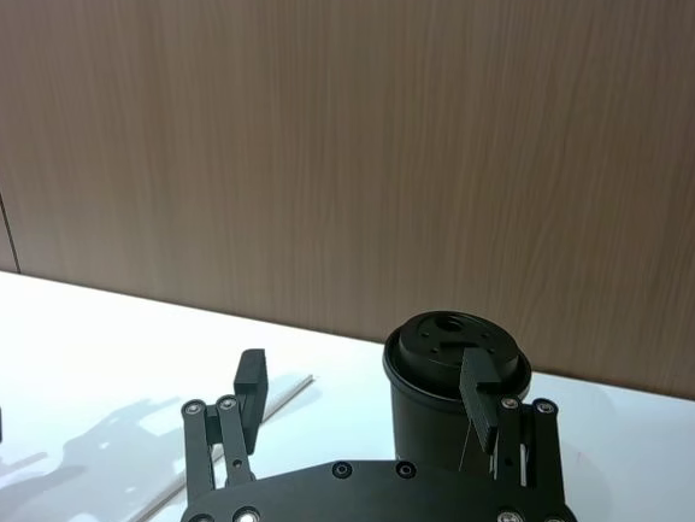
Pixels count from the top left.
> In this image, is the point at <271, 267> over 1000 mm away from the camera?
No.
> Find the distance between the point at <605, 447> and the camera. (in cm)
36.8 cm.
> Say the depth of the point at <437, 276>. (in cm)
45.1 cm.
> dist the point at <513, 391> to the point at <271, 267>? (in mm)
297 mm.
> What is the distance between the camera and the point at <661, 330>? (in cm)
40.9 cm.
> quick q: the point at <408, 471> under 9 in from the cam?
Yes.
